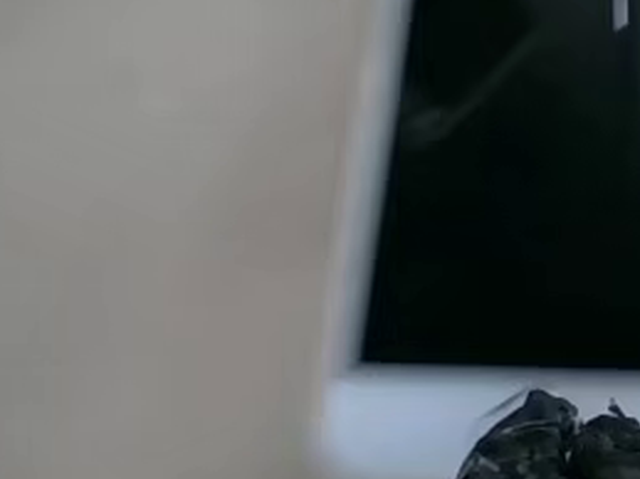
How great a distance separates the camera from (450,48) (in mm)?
149

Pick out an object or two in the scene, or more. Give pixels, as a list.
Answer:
- smartphone (554, 129)

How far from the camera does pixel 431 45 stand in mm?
150

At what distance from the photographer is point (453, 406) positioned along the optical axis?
123 mm

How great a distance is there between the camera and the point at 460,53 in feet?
0.484

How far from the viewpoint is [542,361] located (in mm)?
122

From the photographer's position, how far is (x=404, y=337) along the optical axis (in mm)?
130

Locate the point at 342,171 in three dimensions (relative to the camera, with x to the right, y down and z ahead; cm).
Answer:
(0.4, -1.0, 14.6)

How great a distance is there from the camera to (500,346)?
124 mm

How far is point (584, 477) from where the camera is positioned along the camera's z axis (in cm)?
7.7
